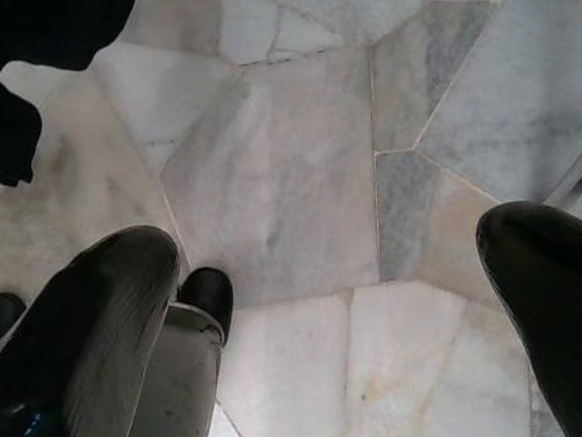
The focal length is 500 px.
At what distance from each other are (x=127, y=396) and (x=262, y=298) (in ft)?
1.834

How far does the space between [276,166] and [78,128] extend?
0.257 m

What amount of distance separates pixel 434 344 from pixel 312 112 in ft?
1.108

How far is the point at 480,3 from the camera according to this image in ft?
2.206

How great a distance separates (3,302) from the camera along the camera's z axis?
0.582m

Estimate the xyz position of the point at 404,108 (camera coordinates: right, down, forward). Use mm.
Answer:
(146, -143, 656)

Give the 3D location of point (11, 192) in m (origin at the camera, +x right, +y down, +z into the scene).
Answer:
(-0.354, -0.034, 0.600)

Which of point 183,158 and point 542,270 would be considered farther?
point 183,158

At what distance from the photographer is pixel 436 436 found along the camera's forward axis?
63.7 centimetres

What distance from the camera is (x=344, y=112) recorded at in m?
0.649

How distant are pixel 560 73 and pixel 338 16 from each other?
0.987 ft

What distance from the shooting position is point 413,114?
2.154 feet

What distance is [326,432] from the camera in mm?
626

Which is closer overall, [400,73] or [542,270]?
[542,270]

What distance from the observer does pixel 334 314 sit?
2.073ft

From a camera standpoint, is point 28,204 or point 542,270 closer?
point 542,270

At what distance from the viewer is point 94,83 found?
2.028 feet

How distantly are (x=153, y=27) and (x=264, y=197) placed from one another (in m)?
0.262

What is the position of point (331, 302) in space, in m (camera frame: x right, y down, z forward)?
(0.051, 0.107, 0.632)

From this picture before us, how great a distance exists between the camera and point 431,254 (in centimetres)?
64.5

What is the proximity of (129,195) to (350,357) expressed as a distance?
13.80 inches
